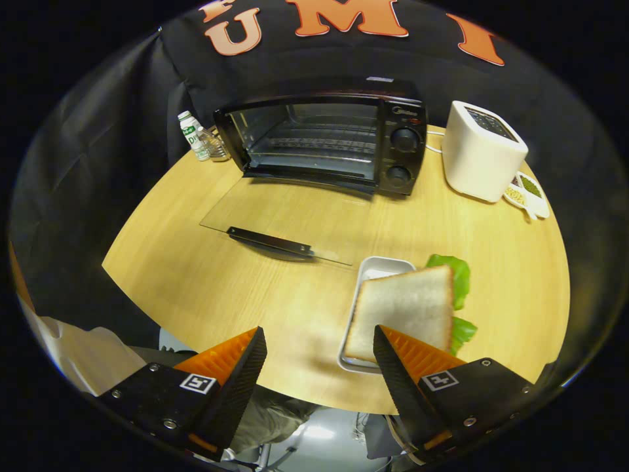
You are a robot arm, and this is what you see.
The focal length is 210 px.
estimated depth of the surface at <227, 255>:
13.1 inches
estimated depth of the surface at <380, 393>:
7.1 inches
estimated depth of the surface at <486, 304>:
8.7 inches
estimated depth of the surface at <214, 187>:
18.0 inches
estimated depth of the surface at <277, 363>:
8.8 inches
